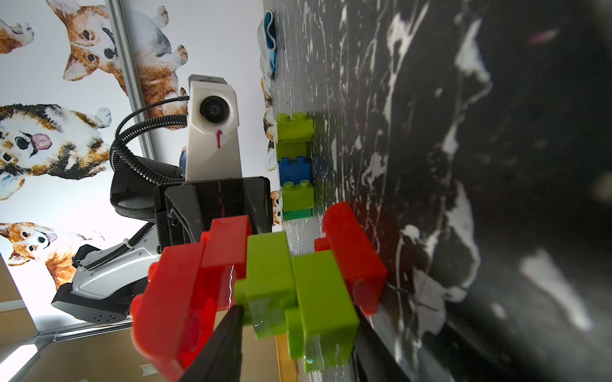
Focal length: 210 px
- the lime green bricks at (308, 297) range from camera: 7.7 cm
- point (224, 93) depth: 15.4 cm
- point (111, 57) vs point (258, 223) closest: point (258, 223)
- point (66, 278) distance to camera: 80.8 cm
